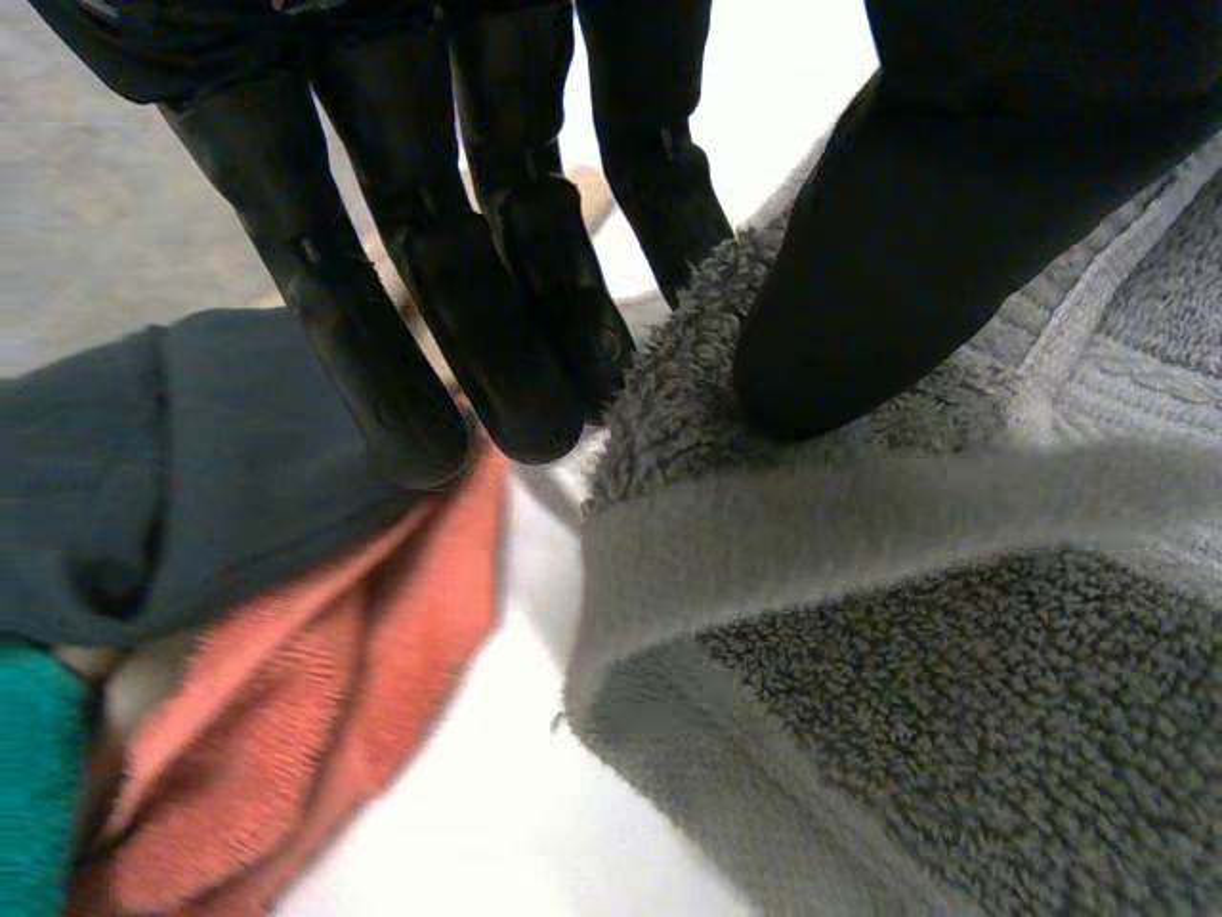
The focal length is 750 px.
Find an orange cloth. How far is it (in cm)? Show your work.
Pixel: (312, 692)
Opposite edges: (219, 624), (386, 781)
Span in pixels = sqrt((386 - 219)**2 + (781 - 624)**2) = 229 px
Actual span ~ 6.5 cm
Distance = focal length * actual span / span in pixels = 750 * 6.5 / 229 = 21.3 cm
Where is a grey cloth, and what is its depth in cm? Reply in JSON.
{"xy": [184, 459], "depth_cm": 21.4}
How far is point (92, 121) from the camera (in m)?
0.48
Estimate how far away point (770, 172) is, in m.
0.29
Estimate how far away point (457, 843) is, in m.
0.20
